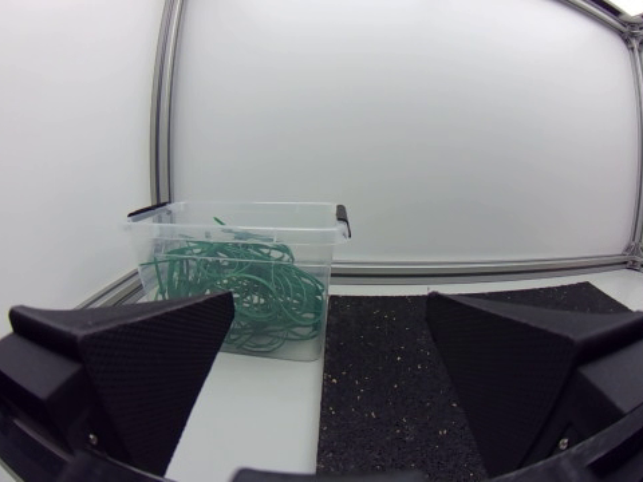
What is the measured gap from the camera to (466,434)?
0.715ft

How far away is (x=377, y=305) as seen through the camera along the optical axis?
488 millimetres

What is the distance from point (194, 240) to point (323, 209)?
0.716ft

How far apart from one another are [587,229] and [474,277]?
410mm

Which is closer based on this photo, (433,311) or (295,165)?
(433,311)

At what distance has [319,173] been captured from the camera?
23.91 inches

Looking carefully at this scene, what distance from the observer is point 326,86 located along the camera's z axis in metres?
0.56

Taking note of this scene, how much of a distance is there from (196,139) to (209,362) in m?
0.62

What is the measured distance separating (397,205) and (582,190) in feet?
1.75

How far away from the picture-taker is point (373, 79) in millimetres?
550

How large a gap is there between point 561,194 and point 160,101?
0.98m

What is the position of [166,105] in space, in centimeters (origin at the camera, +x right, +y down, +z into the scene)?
(-33.8, -28.7, 54.7)

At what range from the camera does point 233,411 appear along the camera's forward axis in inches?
10.63

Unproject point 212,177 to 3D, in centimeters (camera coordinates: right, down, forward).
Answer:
(-23.8, -13.5, 62.0)

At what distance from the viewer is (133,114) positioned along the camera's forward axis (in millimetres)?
489

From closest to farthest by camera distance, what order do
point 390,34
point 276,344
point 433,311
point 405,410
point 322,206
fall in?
point 433,311 → point 405,410 → point 276,344 → point 322,206 → point 390,34

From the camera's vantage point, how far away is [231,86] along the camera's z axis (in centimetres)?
56.7

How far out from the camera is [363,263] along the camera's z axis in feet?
2.08

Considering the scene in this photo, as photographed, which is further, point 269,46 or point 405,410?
point 269,46

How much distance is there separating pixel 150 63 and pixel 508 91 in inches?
31.82

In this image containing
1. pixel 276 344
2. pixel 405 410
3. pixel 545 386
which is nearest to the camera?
pixel 545 386

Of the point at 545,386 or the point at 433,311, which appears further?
the point at 433,311

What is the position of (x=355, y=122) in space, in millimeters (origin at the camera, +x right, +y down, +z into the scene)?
(68, -238, 576)
